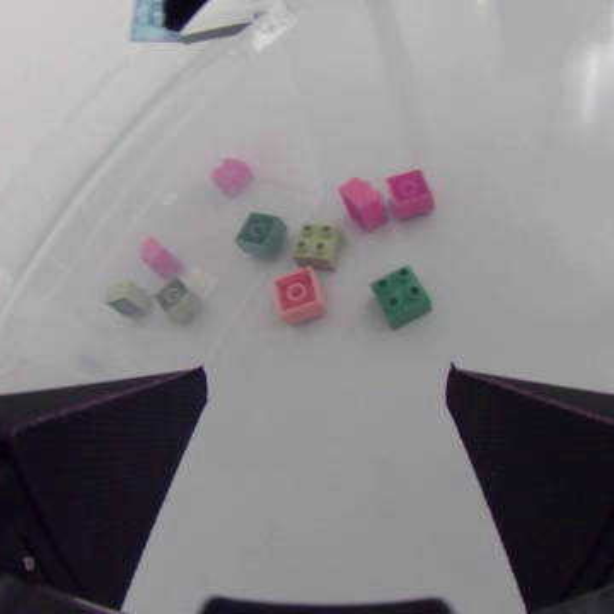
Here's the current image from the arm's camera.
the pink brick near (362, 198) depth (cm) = 29.3
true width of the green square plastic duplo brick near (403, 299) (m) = 0.031
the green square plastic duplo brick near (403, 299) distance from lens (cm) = 25.2
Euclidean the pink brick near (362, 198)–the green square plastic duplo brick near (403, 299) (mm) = 89
